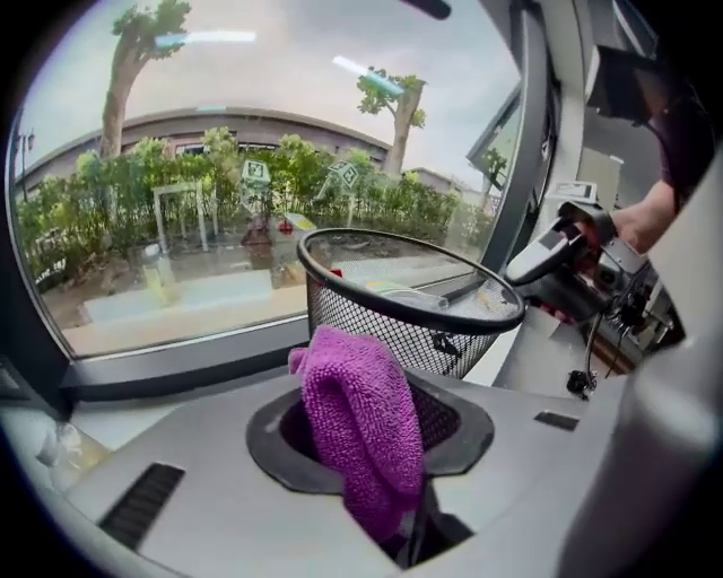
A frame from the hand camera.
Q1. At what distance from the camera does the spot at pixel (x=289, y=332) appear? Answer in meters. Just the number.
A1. 0.327

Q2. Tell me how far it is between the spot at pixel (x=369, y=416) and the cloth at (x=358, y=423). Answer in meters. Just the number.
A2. 0.008

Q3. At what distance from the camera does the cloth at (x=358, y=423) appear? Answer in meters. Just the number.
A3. 0.063

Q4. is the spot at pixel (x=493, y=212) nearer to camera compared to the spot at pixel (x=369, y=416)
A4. no

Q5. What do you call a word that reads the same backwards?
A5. A word that reads the same backwards is called a palindrome.

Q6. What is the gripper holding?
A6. It appears to be holding a purple cloth.

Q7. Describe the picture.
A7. A fisheye view shows a fuzzy purple cloth at a gripper in front of a black mesh bin, beside a large window looking out on bushes and trees, with part of a person's arm at the right.

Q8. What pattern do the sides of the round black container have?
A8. An open wire mesh.

